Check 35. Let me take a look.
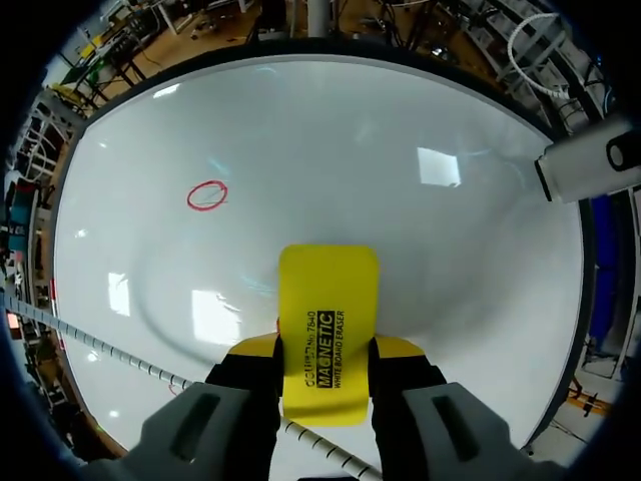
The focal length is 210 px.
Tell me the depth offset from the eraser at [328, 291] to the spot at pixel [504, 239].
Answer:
3.7 centimetres
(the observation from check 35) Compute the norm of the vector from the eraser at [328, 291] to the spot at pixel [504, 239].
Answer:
15.7 centimetres
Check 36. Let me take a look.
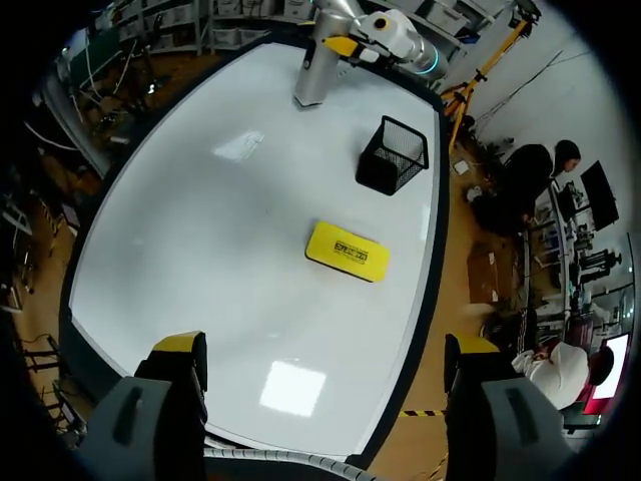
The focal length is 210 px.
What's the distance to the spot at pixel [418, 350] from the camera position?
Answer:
28.7 centimetres
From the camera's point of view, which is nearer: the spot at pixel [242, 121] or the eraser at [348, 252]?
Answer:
the eraser at [348, 252]
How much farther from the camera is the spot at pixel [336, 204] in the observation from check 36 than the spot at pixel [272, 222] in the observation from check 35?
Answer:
18.6 centimetres
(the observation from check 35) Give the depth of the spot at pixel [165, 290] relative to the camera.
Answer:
12.2 centimetres
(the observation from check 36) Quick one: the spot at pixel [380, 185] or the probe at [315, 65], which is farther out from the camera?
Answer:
the spot at pixel [380, 185]
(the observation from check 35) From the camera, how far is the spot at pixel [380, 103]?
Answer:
13.9 centimetres
